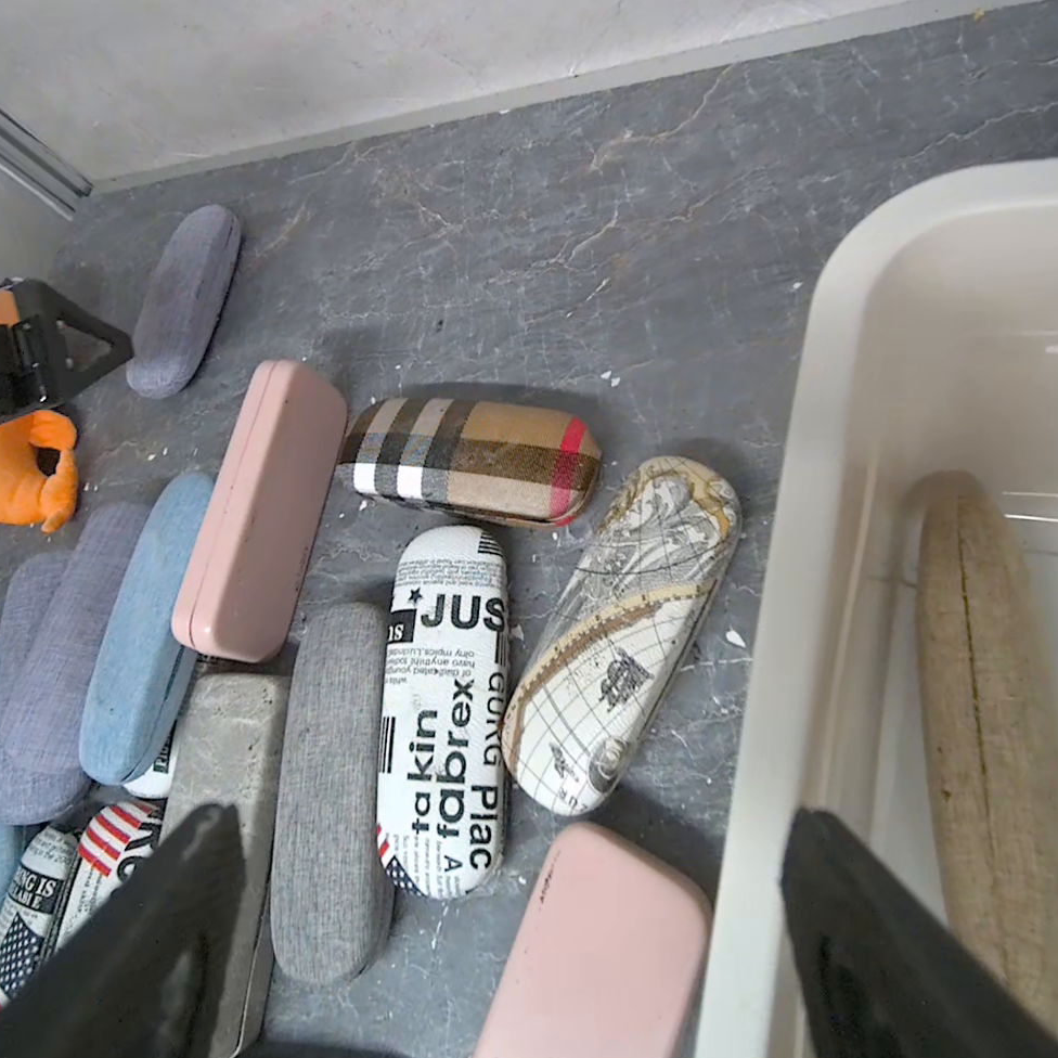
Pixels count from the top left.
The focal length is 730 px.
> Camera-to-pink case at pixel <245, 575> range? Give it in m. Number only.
0.401
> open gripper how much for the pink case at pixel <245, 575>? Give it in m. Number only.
0.066
